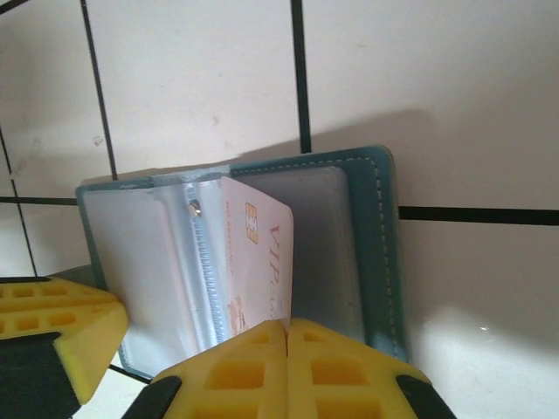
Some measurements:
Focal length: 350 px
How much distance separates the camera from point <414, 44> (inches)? Around 3.5 inches.
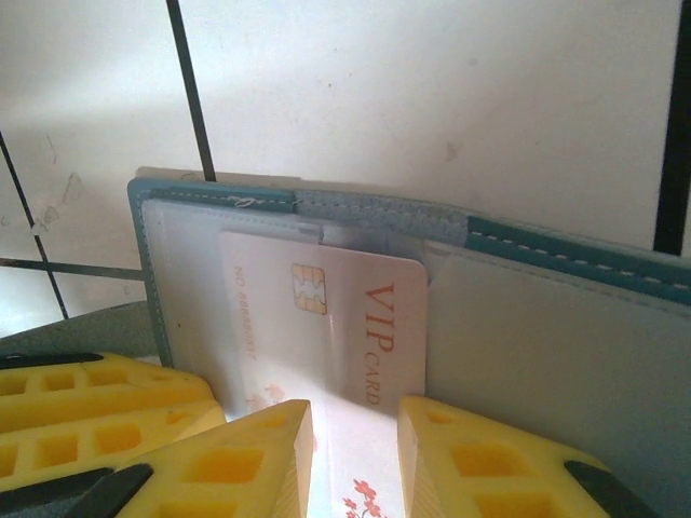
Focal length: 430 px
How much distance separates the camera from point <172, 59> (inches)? Around 4.1 inches.
